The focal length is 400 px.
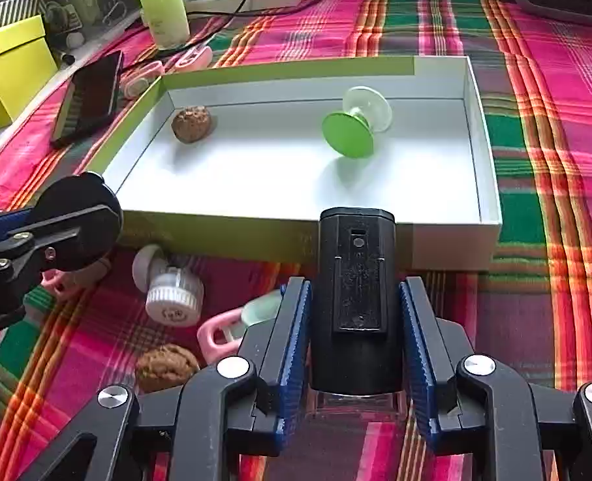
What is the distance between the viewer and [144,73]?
1.158ft

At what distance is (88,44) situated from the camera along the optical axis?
0.553 meters

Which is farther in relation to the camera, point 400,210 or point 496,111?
point 496,111

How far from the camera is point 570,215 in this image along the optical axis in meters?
0.179

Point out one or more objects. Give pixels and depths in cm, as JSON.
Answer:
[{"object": "pink clip", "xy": [223, 329], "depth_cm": 16.7}, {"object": "white ribbed cap", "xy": [174, 294], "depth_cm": 17.6}, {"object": "black rectangular block", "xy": [357, 294], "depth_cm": 10.9}]

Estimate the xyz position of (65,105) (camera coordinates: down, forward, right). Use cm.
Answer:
(-13.6, 37.1, -25.8)

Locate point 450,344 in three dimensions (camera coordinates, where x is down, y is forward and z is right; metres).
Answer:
(0.025, 0.087, 0.035)

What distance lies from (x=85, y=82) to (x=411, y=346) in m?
0.450

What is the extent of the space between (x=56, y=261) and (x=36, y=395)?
10.5 cm

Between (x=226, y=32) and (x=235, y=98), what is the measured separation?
0.175 meters

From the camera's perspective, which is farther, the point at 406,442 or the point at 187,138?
the point at 187,138

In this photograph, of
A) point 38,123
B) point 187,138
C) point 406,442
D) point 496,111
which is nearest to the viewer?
point 406,442

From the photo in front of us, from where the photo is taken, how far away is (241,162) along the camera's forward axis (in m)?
0.257

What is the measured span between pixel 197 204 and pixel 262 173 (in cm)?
4.5

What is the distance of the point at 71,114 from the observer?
0.353 m

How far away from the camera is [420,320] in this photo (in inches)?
3.72

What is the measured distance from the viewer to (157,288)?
0.585 feet

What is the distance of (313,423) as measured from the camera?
0.152m
